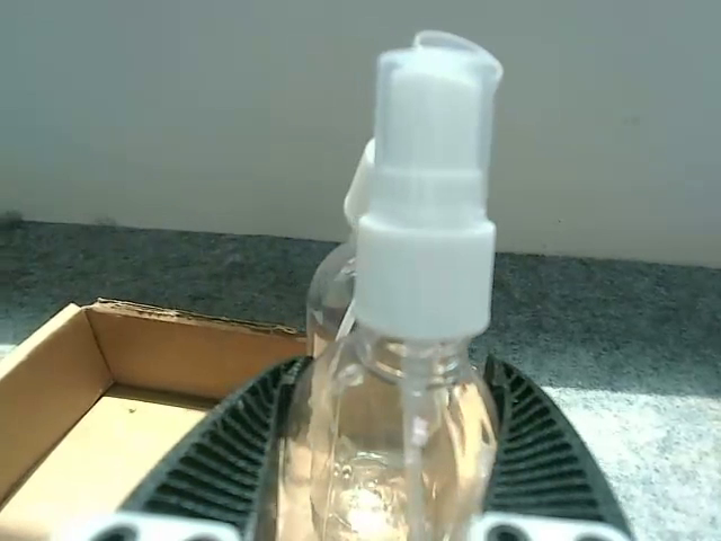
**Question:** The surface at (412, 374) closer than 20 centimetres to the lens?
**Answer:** Yes

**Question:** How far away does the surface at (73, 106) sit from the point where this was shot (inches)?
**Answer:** 11.4 inches

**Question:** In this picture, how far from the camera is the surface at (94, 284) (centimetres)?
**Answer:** 27.5 centimetres

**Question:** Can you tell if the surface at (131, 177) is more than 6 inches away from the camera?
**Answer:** Yes

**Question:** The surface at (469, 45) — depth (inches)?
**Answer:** 9.8 inches

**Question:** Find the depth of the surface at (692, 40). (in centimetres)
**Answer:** 24.6 centimetres

